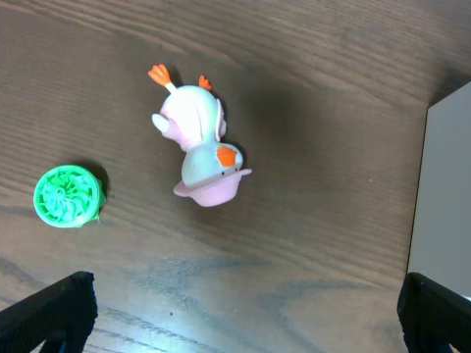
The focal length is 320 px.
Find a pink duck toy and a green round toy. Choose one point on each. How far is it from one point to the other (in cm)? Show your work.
Pink duck toy: at (188, 122), depth ≈ 25.9 cm
Green round toy: at (69, 197), depth ≈ 25.7 cm
Offset in the image plane ≈ 11.5 cm
Depth offset = 25.9 − 25.7 = 0.2 cm
Distance = √(offset in the image plane² + depth offset²) = √(11.5² + 0.2²) = 11.5 cm
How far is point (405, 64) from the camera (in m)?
0.347
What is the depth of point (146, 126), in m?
0.304
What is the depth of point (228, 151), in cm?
25.8
